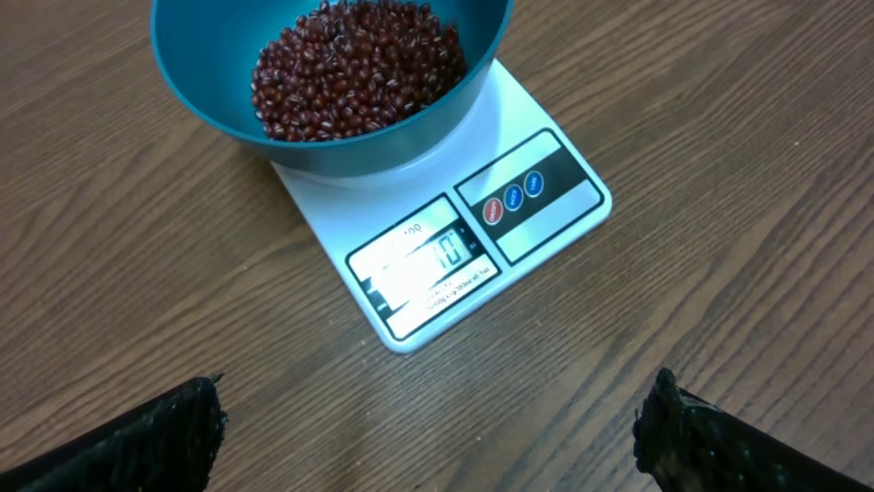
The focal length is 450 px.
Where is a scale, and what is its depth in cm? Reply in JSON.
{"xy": [434, 230], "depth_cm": 24.9}
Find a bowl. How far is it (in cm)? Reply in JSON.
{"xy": [210, 33], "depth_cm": 23.5}
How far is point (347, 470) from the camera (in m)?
0.229
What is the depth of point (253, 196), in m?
0.285
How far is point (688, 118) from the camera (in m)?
0.281
